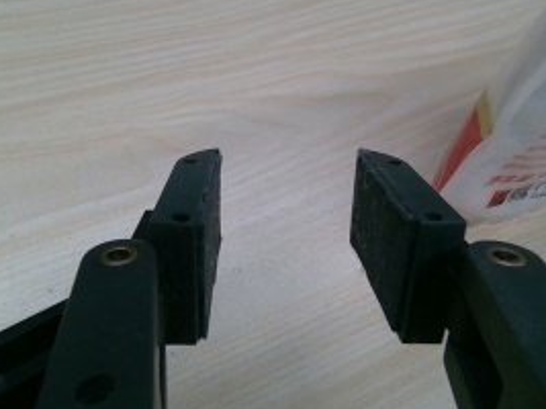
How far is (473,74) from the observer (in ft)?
0.789

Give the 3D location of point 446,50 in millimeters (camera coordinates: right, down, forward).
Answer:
(98, -87, 249)

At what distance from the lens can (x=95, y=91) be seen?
19.5 centimetres

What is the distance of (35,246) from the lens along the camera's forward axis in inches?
6.00

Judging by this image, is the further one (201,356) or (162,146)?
(162,146)

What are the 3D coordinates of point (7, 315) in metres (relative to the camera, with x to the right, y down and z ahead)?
(-0.084, 0.035, 0.139)

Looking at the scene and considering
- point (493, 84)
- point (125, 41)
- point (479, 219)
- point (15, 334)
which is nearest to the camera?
point (15, 334)

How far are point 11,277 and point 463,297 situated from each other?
13.8 cm

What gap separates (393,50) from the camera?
242 millimetres

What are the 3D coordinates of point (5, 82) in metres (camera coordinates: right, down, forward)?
(-0.119, -0.054, 0.190)

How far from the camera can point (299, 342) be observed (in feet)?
0.485

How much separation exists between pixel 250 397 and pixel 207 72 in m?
0.146

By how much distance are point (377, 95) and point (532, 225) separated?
0.091 metres

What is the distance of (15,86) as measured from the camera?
0.621 feet

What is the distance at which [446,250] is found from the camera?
0.265 feet

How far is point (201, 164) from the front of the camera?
0.339 ft

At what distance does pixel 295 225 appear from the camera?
172mm

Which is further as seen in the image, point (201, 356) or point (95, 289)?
point (201, 356)

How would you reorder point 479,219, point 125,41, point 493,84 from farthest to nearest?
point 125,41, point 479,219, point 493,84

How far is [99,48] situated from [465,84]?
0.188 meters

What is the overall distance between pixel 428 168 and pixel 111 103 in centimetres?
14.3

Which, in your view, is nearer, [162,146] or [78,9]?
[162,146]
